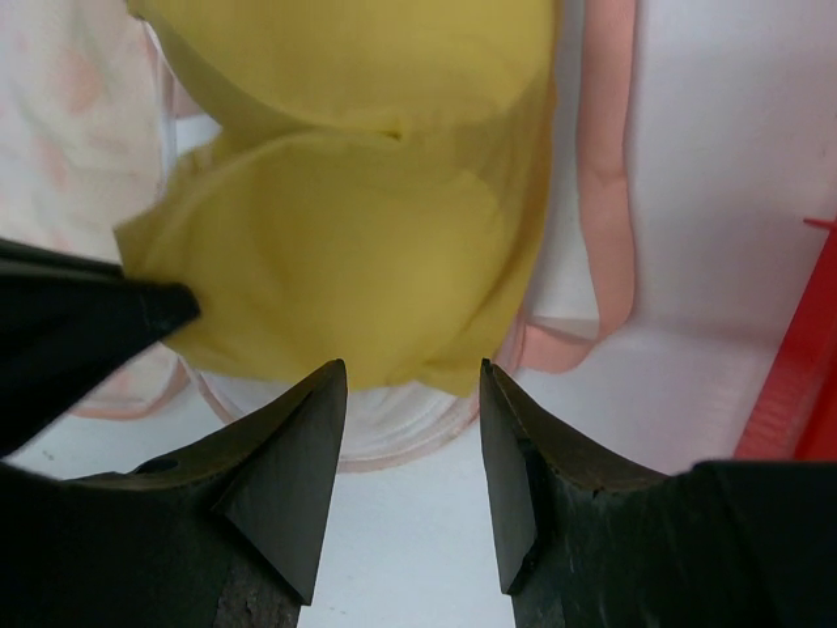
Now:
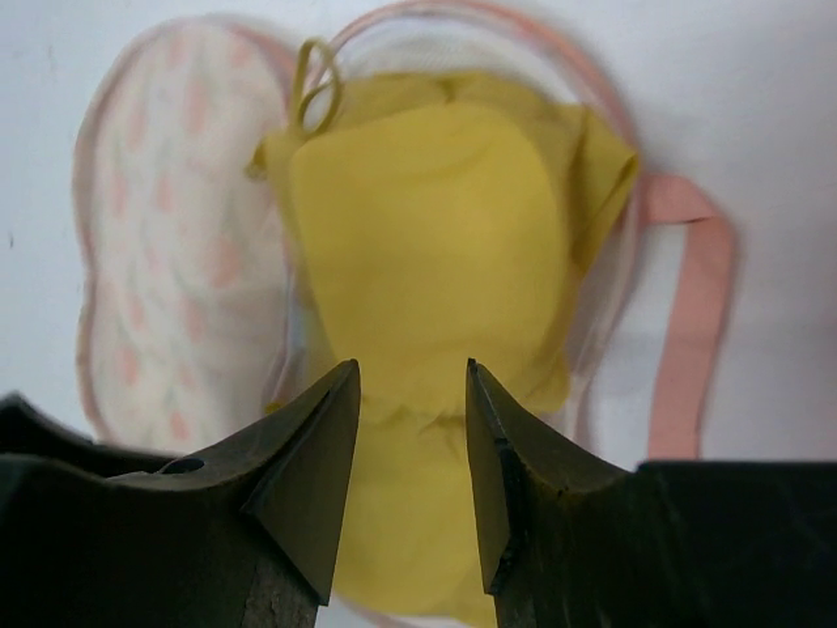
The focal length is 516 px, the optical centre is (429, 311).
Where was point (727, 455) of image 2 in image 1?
[571, 387]
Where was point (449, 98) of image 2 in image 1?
out of view
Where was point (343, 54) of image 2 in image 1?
out of view
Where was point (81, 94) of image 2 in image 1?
out of view
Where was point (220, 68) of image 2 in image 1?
out of view
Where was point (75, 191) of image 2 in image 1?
out of view
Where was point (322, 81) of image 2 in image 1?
out of view
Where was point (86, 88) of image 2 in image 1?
out of view
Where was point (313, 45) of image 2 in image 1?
out of view
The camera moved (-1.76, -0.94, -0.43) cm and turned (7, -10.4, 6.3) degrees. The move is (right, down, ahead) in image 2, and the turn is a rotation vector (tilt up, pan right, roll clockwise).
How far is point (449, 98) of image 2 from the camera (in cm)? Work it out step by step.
In image 1: out of view, so can't triangulate
Depth by eye ≈ 21.4 cm
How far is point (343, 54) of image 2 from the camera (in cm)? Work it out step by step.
In image 1: out of view, so can't triangulate
Depth by eye ≈ 24.7 cm
